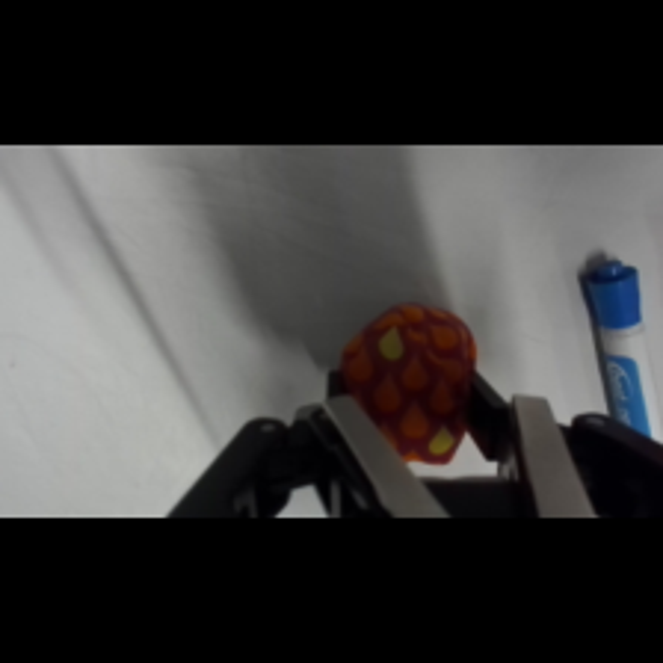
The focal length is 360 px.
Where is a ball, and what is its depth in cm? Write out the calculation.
Location: (412, 383)
Endpoints: (342, 373), (468, 390)
Span in pixels = √((468 - 342)² + (390 - 373)²) = 127 px
Real span ≈ 4.7 cm
Depth = focal length × real span / span in pixels = 360 × 4.7 / 127 = 13.3 cm
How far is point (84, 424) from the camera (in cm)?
19.5
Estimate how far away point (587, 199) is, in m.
0.15
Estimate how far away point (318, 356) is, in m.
0.18
